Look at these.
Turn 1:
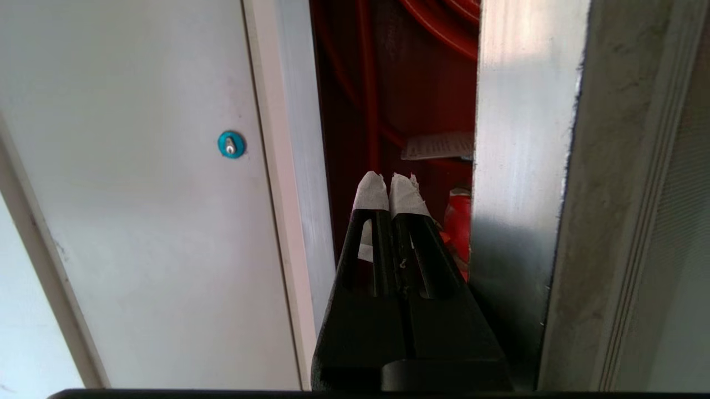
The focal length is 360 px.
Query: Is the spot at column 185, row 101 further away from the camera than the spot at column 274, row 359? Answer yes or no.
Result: No.
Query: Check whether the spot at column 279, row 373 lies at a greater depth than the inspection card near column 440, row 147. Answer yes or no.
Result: Yes.
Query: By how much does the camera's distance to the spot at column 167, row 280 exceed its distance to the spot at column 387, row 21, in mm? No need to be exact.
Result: 279
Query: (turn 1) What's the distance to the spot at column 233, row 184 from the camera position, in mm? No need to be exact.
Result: 688
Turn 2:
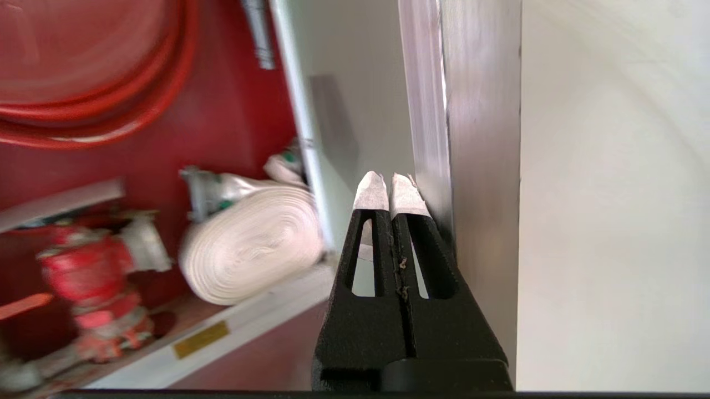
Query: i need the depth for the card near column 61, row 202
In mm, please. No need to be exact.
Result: 530
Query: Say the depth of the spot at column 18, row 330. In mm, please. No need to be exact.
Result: 576
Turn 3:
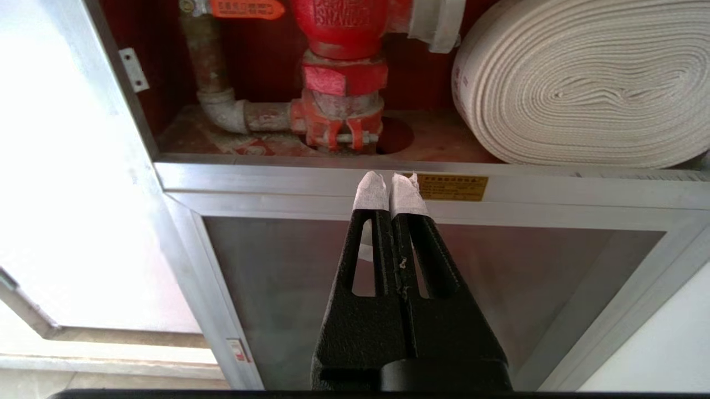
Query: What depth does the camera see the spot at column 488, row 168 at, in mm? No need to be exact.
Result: 383
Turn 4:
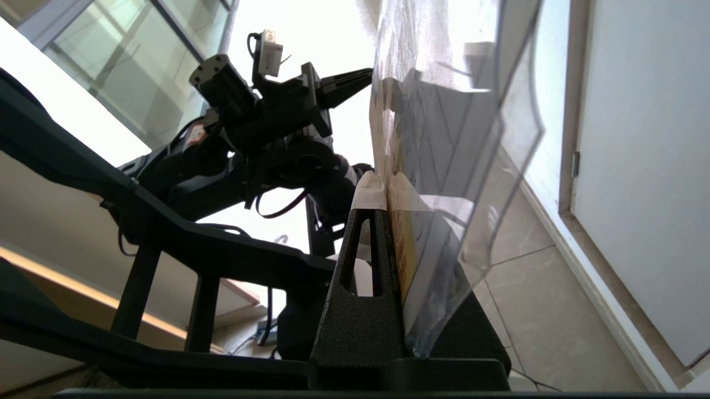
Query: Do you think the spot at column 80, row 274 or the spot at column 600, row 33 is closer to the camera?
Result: spot at column 600, row 33
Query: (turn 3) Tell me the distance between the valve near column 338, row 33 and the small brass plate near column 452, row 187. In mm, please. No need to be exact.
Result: 194
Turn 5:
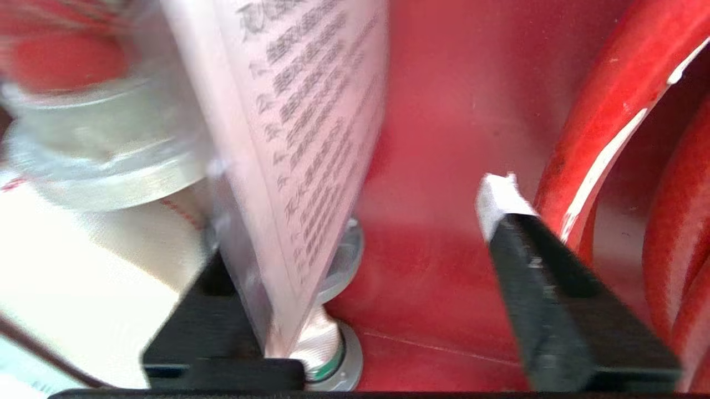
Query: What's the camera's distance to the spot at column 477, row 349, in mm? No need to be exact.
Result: 415
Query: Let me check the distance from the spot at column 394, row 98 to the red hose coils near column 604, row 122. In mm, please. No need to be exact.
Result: 123
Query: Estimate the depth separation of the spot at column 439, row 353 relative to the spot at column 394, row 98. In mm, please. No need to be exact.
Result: 221
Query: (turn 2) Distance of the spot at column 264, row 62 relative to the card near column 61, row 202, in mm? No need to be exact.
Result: 406
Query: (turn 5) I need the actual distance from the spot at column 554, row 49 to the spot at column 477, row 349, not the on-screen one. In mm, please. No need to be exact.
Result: 348
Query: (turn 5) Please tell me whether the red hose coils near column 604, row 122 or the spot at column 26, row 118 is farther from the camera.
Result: spot at column 26, row 118
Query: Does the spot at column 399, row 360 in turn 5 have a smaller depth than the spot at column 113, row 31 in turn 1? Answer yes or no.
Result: Yes.
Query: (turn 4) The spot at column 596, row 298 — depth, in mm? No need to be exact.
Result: 1132
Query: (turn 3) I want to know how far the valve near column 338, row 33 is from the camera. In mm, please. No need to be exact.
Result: 335
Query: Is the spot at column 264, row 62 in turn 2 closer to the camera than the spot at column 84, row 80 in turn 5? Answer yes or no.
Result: No.
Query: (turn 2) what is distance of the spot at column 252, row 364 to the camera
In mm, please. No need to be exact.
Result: 719
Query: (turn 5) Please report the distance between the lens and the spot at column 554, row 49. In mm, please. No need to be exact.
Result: 173
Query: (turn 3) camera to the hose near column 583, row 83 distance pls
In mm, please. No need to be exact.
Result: 355
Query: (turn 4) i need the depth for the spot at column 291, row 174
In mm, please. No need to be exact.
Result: 474
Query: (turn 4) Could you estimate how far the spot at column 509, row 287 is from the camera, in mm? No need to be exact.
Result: 1357
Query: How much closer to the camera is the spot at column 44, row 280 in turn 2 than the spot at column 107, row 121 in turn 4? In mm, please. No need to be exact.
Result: 412
